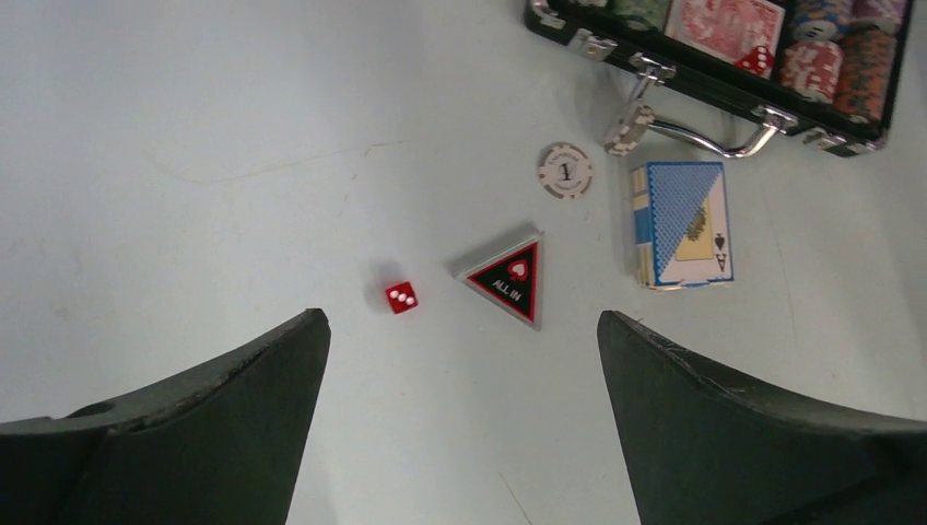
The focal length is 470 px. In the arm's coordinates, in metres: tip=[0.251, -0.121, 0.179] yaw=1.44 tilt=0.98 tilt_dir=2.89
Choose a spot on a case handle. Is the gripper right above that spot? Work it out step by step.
Case handle: at (638, 119)
Spot straight below the gripper: (416, 311)
Error right in the image ≈ 0.146 m
Error up in the image ≈ 0.128 m
Image right, in the arm's axes = (cos(yaw), sin(yaw)) = (cos(1.44), sin(1.44)) = (0.130, 0.991)
Image up, in the arm's axes = (-sin(yaw), cos(yaw)) = (-0.991, 0.130)
Move = error right · image right + error up · image up = 0.146 · (0.130, 0.991) + 0.128 · (-0.991, 0.130) = (-0.108, 0.161) m
Target = tip + move = (0.251, -0.121) + (-0.108, 0.161) = (0.143, 0.040) m
Distance to move = √((-0.108)² + 0.161²) = 0.194 m
Lined up (within 0.02 m)? 0.194 ≥ 0.02, so no
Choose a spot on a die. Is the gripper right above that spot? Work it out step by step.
Die: at (400, 294)
Spot straight below the gripper: (416, 311)
Error right in the image ≈ -0.011 m
Error up in the image ≈ 0.011 m
Image right, in the arm's axes = (cos(yaw), sin(yaw)) = (cos(1.44), sin(1.44)) = (0.130, 0.991)
Image up, in the arm's axes = (-sin(yaw), cos(yaw)) = (-0.991, 0.130)
Move = error right · image right + error up · image up = -0.011 · (0.130, 0.991) + 0.011 · (-0.991, 0.130) = (-0.012, -0.009) m
Target = tip + move = (0.251, -0.121) + (-0.012, -0.009) = (0.239, -0.130) m
Distance to move = √((-0.012)² + (-0.009)²) = 0.015 m
Lined up (within 0.02 m)? 0.015 < 0.02, so yes
